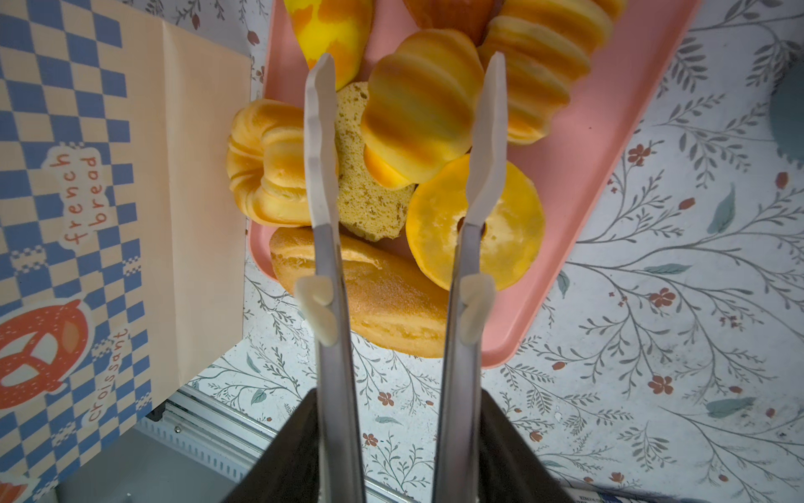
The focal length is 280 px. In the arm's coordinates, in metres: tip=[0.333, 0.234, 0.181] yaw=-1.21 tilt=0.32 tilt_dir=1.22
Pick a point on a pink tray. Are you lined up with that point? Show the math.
Pink tray: pixel (570, 163)
Spot straight below the gripper: (435, 276)
Gap right in the picture ≈ 0.092 m
Gap up in the picture ≈ 0.073 m
Picture right, in the arm's axes = (cos(yaw), sin(yaw)) = (cos(-1.21), sin(-1.21)) = (0.353, -0.936)
Picture up, in the arm's axes = (-sin(yaw), cos(yaw)) = (0.936, 0.353)
Move = gap right × picture right + gap up × picture up = 0.092 × (0.353, -0.936) + 0.073 × (0.936, 0.353) = (0.101, -0.060) m
Target = tip + move = (0.333, 0.234) + (0.101, -0.060) = (0.434, 0.174) m
Length of the move = √(0.101² + (-0.060)²) = 0.117 m
Lined up (within 0.02 m)? 0.117 ≥ 0.02, so no
